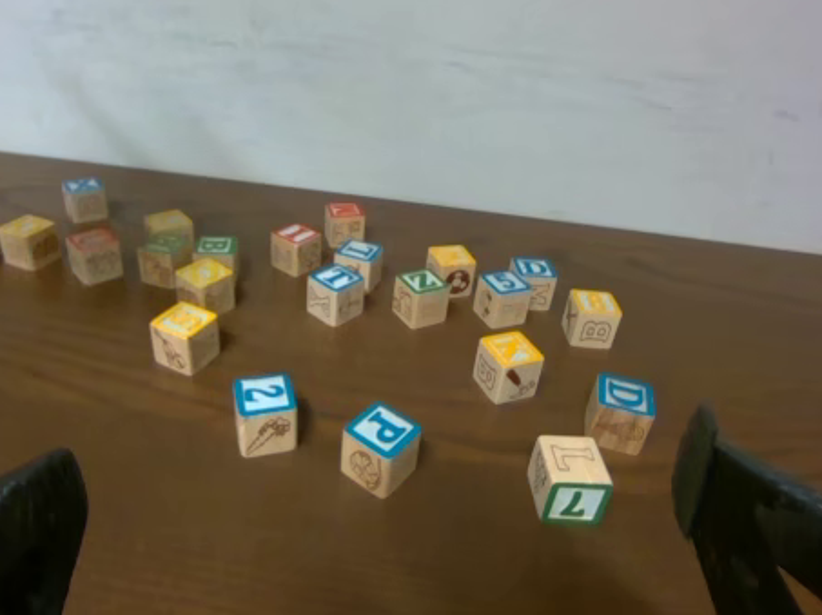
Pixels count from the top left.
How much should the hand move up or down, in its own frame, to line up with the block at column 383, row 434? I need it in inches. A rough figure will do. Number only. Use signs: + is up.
-5
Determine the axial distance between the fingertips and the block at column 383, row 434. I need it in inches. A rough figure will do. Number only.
6
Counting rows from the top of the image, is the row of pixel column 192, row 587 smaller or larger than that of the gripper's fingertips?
larger
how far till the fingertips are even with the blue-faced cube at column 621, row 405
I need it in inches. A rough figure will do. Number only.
8
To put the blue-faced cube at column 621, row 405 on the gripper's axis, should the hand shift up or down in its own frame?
down
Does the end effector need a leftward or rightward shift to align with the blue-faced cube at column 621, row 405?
right
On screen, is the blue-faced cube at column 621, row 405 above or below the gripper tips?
above
